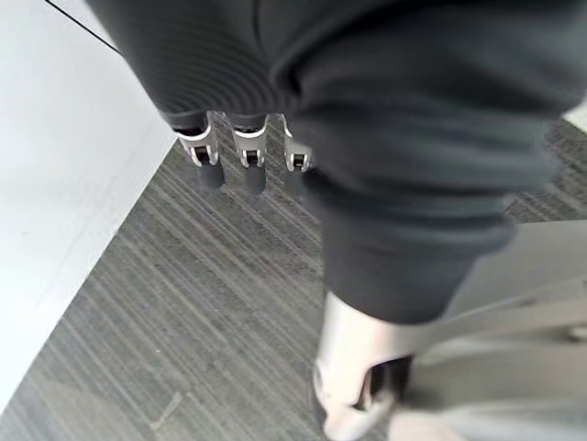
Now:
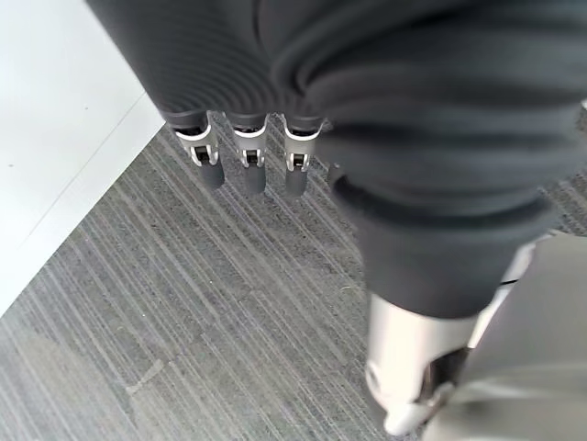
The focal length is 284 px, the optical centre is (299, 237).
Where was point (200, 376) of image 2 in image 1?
[217, 402]
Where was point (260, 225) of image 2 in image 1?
[254, 250]
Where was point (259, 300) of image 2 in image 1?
[262, 321]
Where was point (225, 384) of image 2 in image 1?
[242, 407]
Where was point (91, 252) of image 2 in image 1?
[103, 298]
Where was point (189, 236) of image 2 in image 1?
[190, 270]
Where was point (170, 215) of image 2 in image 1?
[170, 253]
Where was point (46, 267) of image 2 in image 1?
[63, 319]
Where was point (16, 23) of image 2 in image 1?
[14, 111]
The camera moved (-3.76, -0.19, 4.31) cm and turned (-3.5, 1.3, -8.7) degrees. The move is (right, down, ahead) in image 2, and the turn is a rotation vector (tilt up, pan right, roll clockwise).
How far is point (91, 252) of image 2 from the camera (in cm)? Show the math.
Match in image 1: (103, 298)
Lens distortion: small
With the camera's turn undone = (103, 298) rotated by (3.5, -1.3, 8.7) degrees = (89, 250)
Shift in x = 89 − 91 = -2 px, too small to triangulate
Depth by eye ≈ 74.3 cm
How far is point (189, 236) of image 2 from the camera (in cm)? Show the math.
Match in image 1: (190, 270)
Lens distortion: small
With the camera's turn undone = (190, 270) rotated by (3.5, -1.3, 8.7) degrees = (180, 235)
Shift in x = 180 − 189 = -9 px, too small to triangulate
Depth by eye ≈ 66.6 cm
